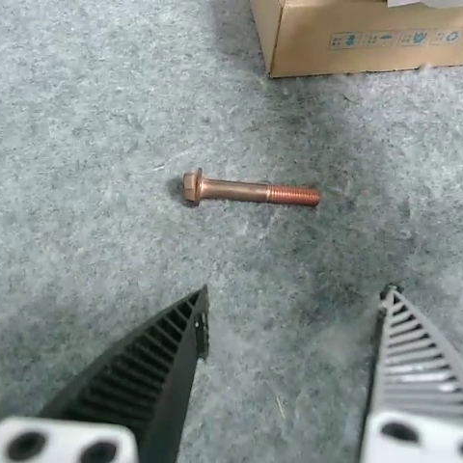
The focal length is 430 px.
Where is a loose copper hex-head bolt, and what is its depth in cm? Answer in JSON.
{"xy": [249, 189], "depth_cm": 23.6}
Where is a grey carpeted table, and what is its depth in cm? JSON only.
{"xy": [42, 145], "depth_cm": 25.7}
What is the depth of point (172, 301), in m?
0.214
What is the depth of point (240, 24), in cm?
31.1
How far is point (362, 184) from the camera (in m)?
0.250
